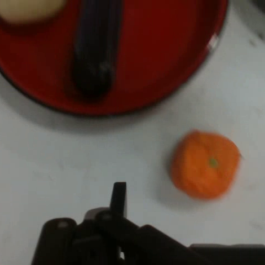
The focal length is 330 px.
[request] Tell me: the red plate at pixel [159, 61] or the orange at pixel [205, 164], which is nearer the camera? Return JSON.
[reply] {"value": "orange"}
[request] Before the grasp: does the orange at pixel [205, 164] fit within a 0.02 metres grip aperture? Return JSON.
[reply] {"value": false}
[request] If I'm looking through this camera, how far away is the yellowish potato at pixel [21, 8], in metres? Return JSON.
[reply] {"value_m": 0.316}
